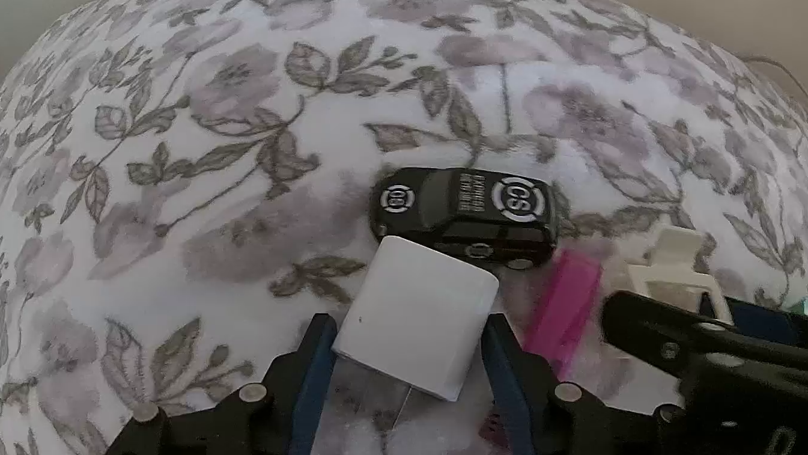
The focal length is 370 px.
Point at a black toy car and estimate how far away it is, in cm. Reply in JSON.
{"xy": [461, 210], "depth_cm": 12.3}
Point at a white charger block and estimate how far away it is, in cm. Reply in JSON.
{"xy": [420, 320], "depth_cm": 10.7}
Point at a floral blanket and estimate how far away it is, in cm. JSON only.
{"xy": [226, 151], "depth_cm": 16.7}
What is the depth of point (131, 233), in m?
0.146
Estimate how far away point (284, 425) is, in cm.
7.0
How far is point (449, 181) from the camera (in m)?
0.129
